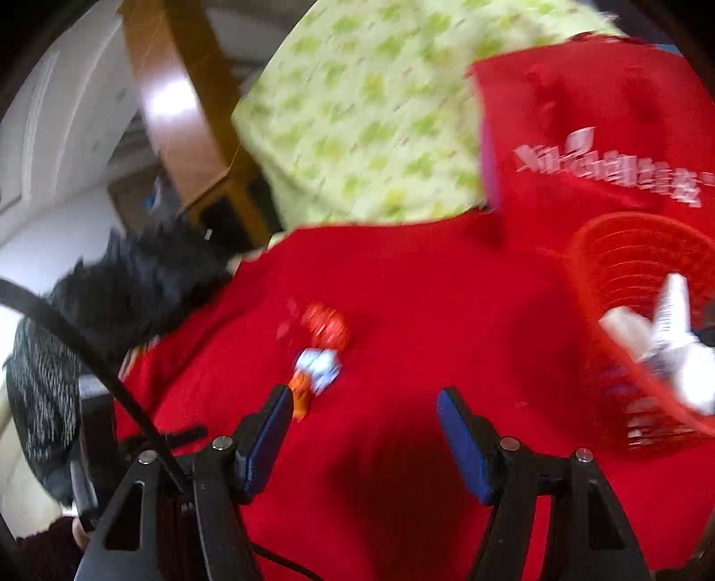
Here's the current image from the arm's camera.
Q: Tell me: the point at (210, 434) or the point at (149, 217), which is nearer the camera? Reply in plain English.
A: Of the two, the point at (210, 434) and the point at (149, 217), the one nearest the camera is the point at (210, 434).
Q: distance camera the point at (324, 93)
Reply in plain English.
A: The camera is separated from the point at (324, 93) by 80.4cm.
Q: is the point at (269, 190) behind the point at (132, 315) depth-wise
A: yes
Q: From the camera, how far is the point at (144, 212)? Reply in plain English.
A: Along the camera's viewing axis, the point at (144, 212) is 299.0cm out.
